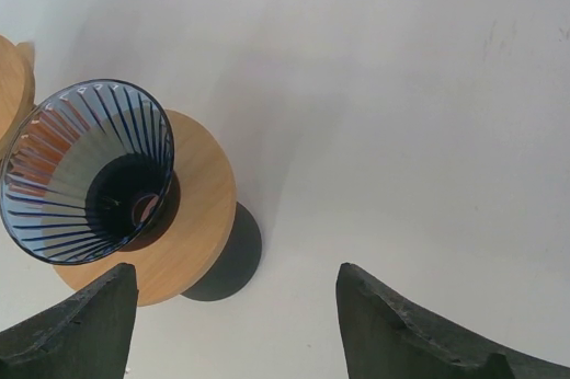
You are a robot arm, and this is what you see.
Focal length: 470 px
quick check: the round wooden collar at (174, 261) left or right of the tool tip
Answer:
Left
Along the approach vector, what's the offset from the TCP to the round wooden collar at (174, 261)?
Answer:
Approximately 2.5 in
